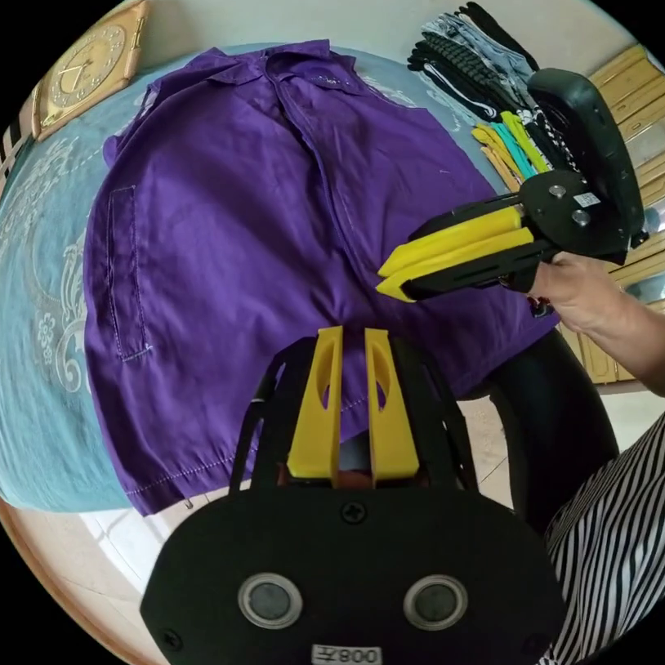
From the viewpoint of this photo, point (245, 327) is 18 cm away.
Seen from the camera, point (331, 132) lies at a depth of 25 cm.
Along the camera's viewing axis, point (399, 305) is 22 cm out.
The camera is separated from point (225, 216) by 19 cm.
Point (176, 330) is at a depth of 17 cm.
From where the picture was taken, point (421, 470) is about 6 cm away.
